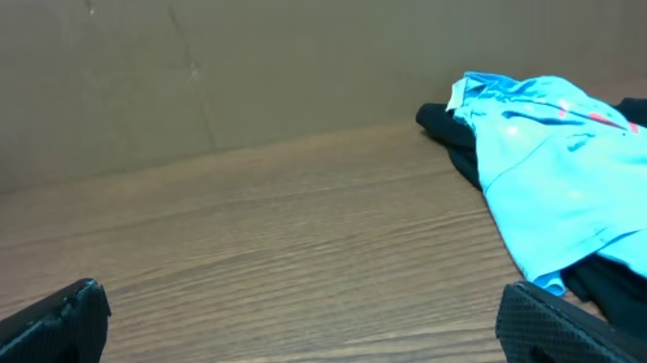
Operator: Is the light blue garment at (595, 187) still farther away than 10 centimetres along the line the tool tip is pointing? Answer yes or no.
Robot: Yes
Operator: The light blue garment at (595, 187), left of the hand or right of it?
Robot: Right
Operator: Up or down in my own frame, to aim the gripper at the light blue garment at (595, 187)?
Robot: Down
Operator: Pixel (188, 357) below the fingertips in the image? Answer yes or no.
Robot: Yes
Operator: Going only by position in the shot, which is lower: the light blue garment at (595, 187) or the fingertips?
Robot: The fingertips
